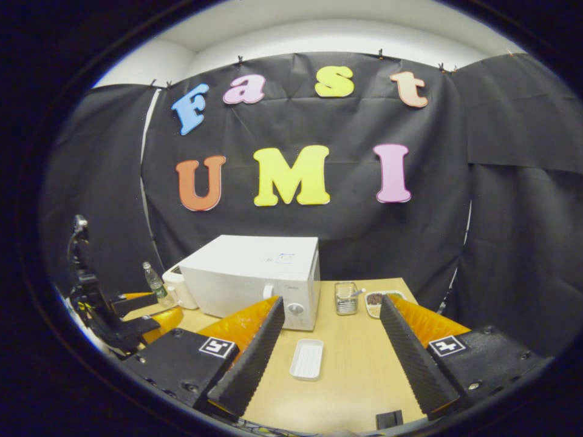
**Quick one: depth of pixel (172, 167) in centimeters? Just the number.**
95.1

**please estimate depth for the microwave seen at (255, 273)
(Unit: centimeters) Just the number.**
49.9

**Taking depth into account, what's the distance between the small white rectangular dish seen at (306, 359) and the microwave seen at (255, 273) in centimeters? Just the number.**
30.8

